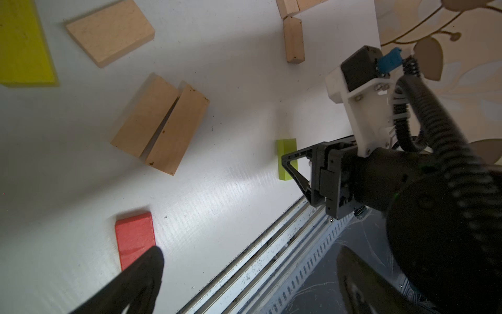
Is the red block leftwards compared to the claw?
Yes.
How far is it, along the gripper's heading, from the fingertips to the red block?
2.0 in.
